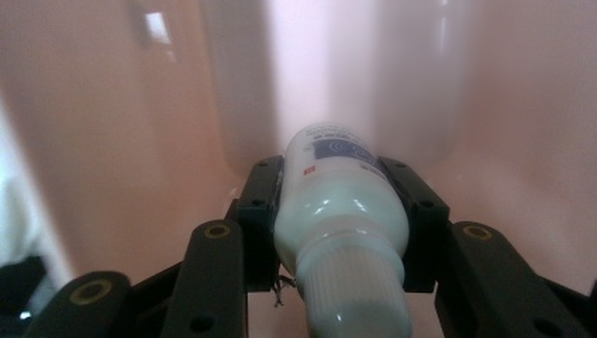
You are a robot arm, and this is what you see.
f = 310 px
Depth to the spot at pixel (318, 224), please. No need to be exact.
7cm.

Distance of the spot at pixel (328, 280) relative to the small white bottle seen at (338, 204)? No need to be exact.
2cm.

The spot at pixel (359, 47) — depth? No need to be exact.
17cm.

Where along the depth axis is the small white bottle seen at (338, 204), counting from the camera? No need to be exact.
7cm.

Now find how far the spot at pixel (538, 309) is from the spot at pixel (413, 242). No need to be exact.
3cm.

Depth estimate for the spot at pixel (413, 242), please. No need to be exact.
8cm.

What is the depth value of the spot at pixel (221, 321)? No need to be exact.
5cm.

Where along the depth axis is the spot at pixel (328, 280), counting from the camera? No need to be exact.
6cm.

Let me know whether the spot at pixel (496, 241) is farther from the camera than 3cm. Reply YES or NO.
YES.

